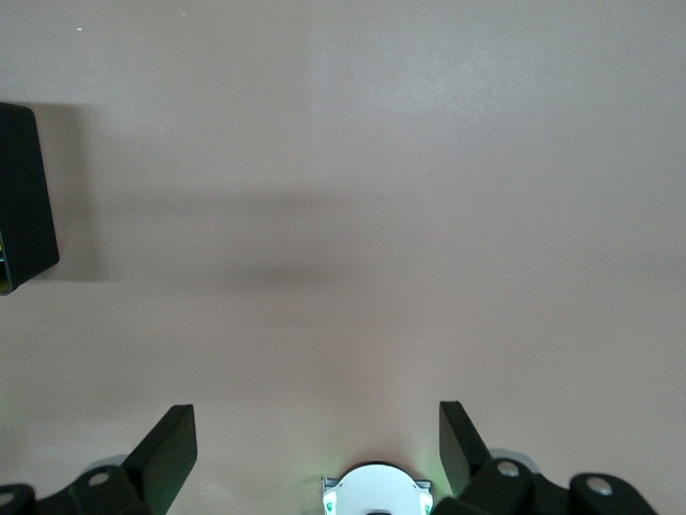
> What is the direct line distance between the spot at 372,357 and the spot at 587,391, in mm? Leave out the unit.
341
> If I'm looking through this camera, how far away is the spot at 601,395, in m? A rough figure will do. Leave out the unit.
0.64
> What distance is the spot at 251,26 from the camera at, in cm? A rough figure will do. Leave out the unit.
51
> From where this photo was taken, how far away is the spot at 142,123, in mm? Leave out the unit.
556
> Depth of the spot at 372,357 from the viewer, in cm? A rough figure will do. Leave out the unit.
65
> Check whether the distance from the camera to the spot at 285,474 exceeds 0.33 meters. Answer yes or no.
Yes.
